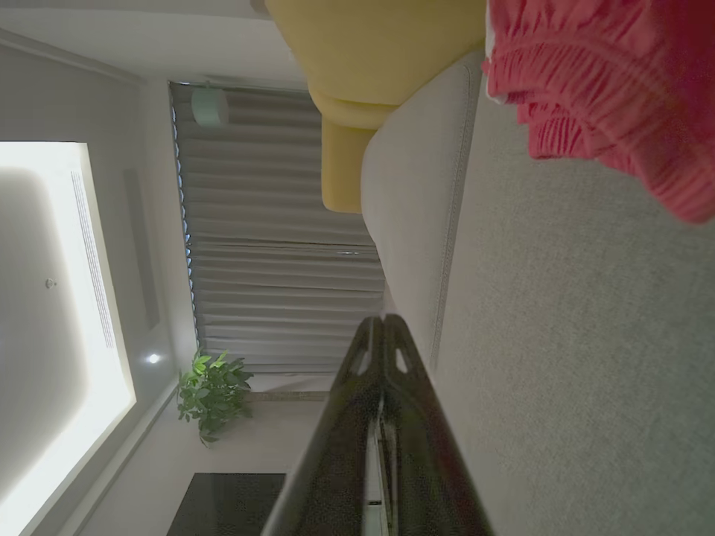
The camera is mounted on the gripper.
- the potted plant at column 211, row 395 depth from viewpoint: 10.8 ft.
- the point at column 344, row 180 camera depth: 9.3 ft.
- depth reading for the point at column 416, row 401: 0.2 ft.
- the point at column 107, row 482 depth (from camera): 8.8 ft.
